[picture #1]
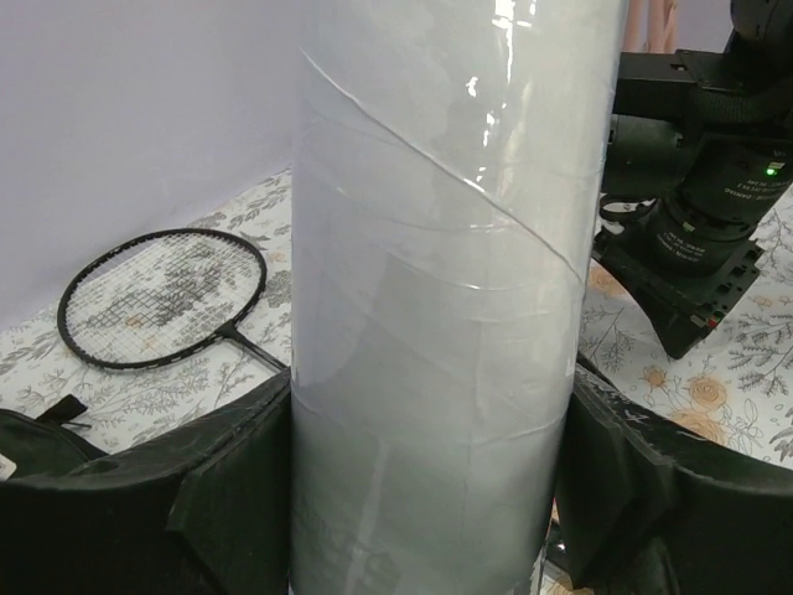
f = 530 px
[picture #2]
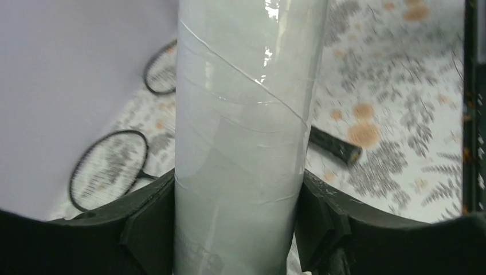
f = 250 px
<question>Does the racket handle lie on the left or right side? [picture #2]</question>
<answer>Right</answer>
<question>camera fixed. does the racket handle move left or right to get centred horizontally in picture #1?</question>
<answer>Right</answer>
